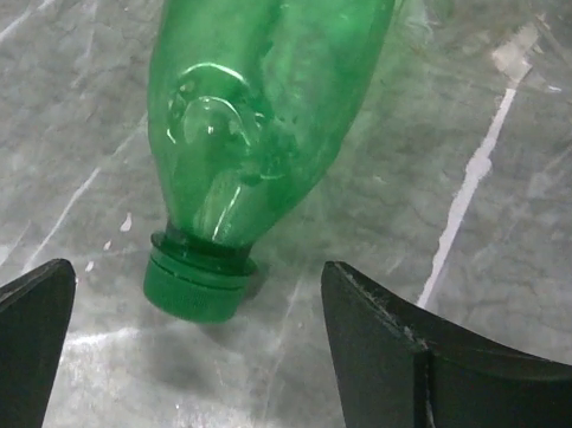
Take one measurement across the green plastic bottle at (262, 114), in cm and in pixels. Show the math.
Actual size ≈ 5.3 cm
Edge pixels: (148, 85), (344, 135)
Apparent size = √((344 - 148)² + (135 - 85)²) = 202 px
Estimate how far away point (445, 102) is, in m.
0.155
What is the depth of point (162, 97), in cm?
13.3
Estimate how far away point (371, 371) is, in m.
0.101
